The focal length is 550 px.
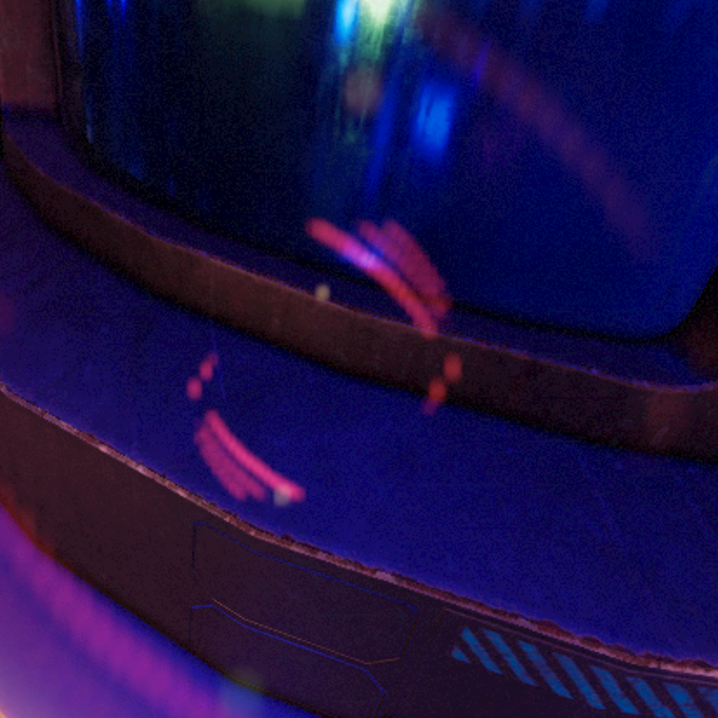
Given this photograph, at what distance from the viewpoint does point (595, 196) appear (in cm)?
146

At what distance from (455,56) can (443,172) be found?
262 mm

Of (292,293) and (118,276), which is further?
(118,276)

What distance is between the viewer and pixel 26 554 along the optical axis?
177 centimetres

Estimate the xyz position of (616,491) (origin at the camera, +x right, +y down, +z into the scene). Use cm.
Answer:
(64, 34, 146)

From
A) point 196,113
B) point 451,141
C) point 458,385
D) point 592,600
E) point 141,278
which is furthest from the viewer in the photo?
point 141,278

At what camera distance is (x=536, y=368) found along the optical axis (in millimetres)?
1493

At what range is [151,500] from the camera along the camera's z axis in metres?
1.37

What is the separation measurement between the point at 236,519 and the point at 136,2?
159 centimetres

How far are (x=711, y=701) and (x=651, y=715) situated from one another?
13 centimetres

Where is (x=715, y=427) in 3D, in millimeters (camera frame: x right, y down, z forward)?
(916, 183, 1535)

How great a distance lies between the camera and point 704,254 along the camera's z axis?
154 cm

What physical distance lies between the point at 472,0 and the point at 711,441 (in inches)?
49.2

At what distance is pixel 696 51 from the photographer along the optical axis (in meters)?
1.31

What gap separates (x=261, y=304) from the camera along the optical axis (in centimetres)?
164

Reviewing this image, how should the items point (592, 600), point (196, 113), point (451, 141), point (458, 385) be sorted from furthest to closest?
1. point (196, 113)
2. point (458, 385)
3. point (451, 141)
4. point (592, 600)

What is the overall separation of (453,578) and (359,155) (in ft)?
3.63

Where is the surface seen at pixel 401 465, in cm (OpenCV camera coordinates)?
(10, 28, 142)

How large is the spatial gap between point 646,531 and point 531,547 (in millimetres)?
301

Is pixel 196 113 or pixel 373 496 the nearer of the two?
pixel 373 496

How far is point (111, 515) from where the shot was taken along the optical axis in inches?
58.5

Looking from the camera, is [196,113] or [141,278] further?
[141,278]

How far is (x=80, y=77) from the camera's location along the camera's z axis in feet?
6.79
